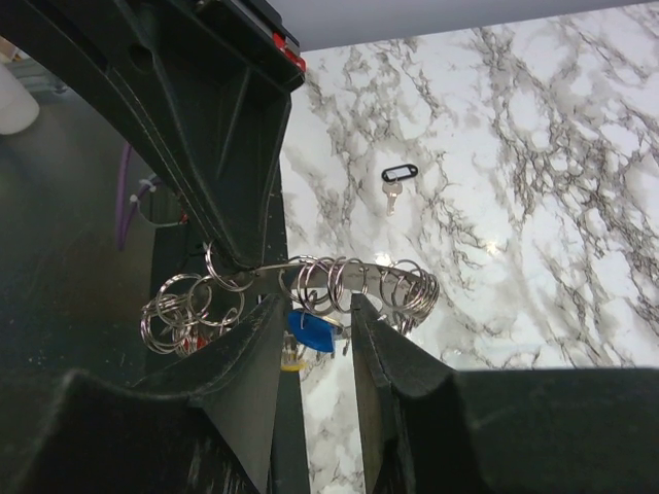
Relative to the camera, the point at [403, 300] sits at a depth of 7.4 inches.
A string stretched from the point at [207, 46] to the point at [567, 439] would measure 6.5 inches.
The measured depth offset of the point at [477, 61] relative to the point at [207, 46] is 18.3 inches.
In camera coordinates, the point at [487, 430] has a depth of 1.2 inches.
